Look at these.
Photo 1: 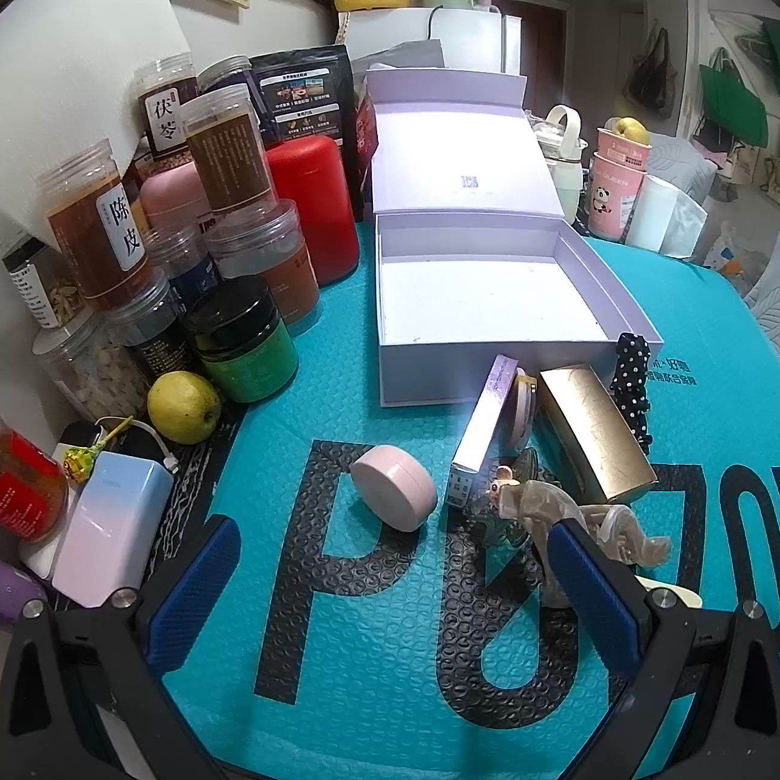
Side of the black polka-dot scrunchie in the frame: right.
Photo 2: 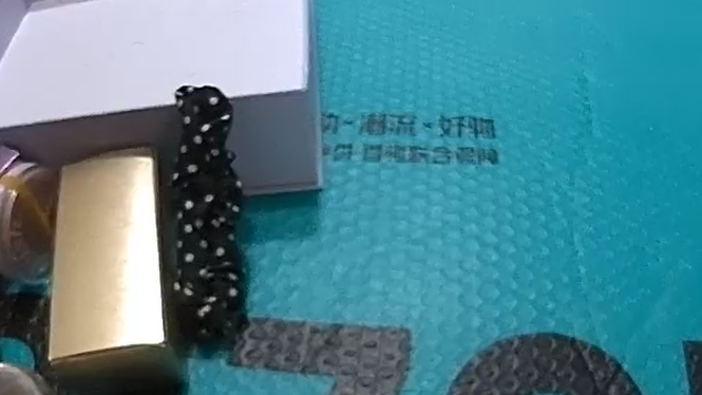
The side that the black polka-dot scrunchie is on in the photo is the left.
